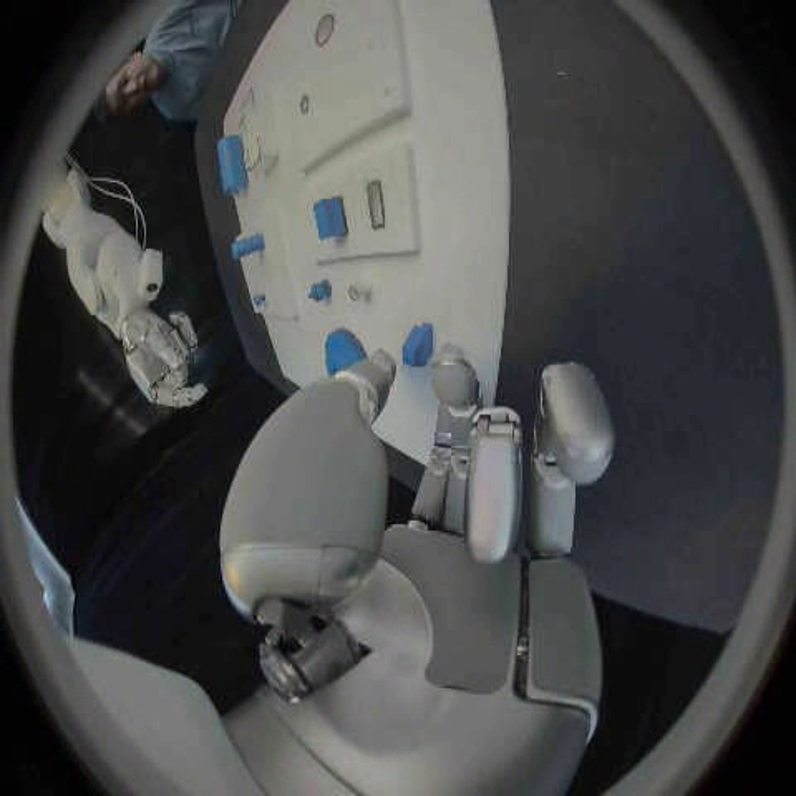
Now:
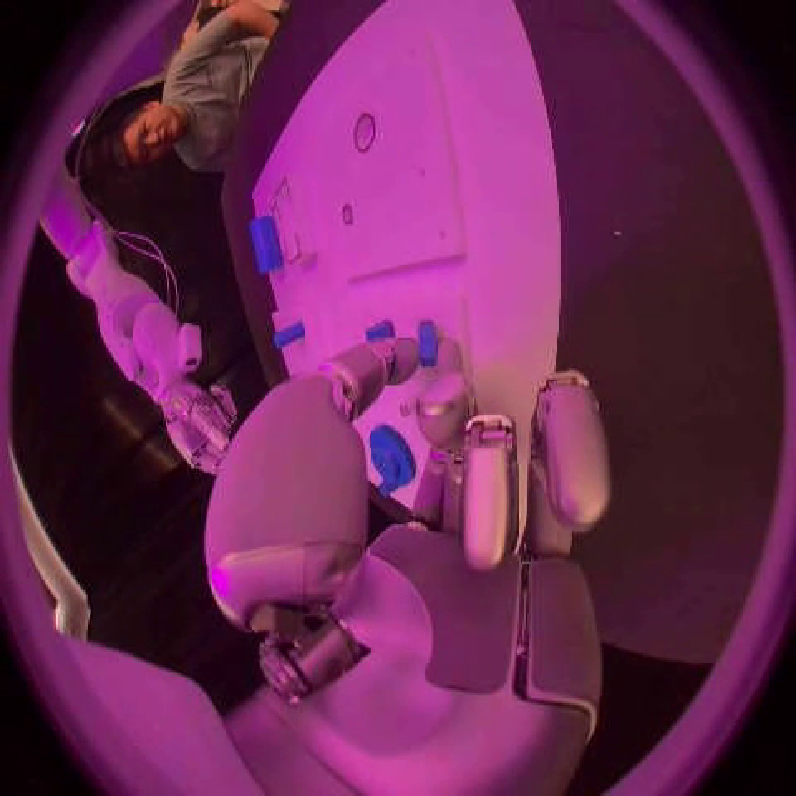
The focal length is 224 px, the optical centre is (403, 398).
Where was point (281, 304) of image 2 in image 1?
[244, 225]
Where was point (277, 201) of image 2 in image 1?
[244, 114]
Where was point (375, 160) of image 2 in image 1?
[332, 48]
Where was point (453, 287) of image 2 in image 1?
[399, 144]
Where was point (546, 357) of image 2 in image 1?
[499, 199]
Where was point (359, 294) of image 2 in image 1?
[312, 182]
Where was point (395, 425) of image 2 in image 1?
[348, 325]
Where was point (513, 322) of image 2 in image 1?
[460, 166]
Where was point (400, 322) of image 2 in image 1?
[348, 195]
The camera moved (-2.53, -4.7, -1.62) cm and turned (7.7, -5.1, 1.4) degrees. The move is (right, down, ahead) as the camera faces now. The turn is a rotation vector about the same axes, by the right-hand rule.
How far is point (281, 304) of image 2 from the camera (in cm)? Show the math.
In image 1: (244, 225)
Lens distortion: too large to triangulate
Depth by eye ≈ 29.9 cm
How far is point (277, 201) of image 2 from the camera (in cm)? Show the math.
In image 1: (244, 114)
Lens distortion: too large to triangulate
Depth by eye ≈ 18.3 cm
